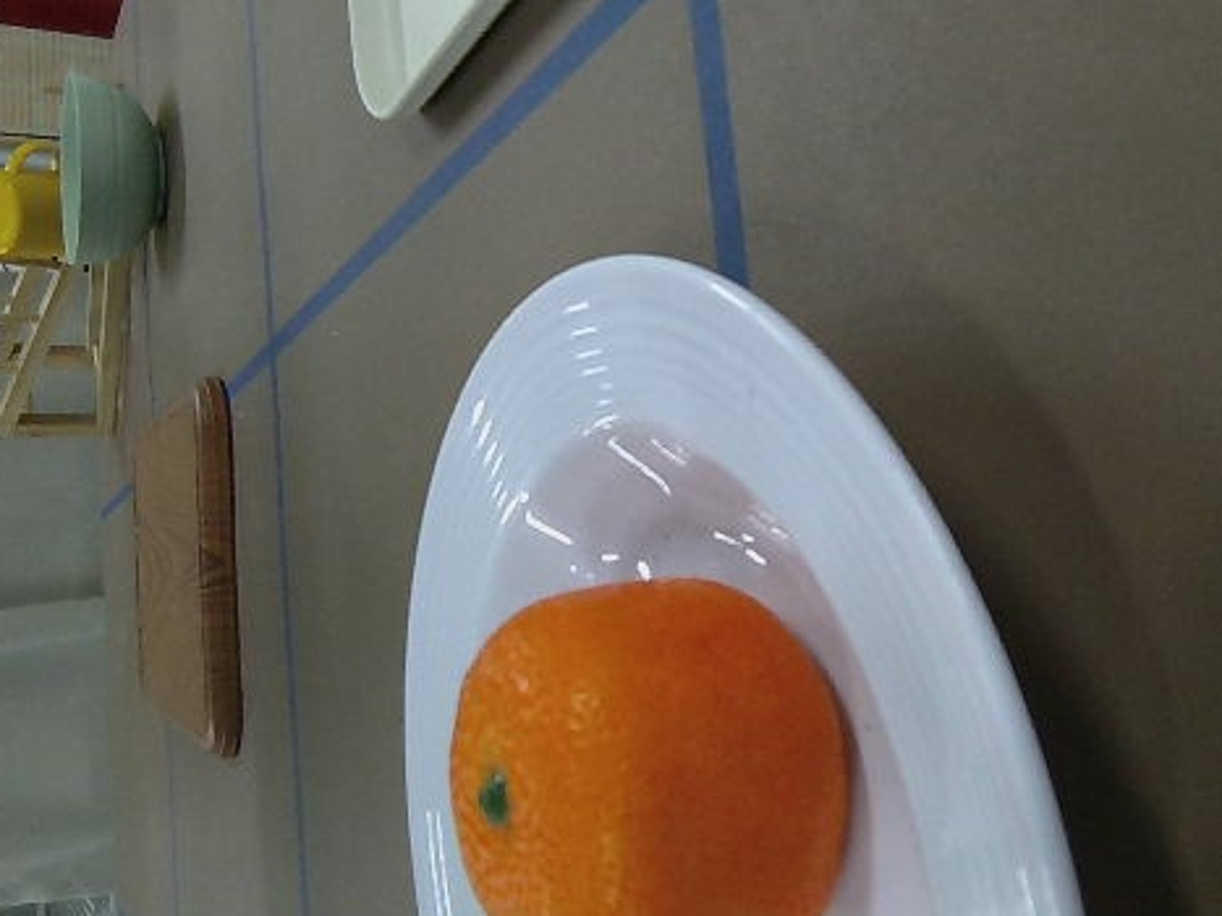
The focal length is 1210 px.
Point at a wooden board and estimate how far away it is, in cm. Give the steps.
Location: (181, 467)
Edge pixels: (180, 402), (192, 734)
Size in the image = sqrt((192 - 180)^2 + (734 - 402)^2) = 332 px
Actual size ≈ 20.1 cm
Depth = focal length * actual size / size in the image = 1210 * 20.1 / 332 = 73.3 cm
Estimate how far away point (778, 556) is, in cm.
21.1
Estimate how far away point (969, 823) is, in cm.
14.0
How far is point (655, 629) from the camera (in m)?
0.20
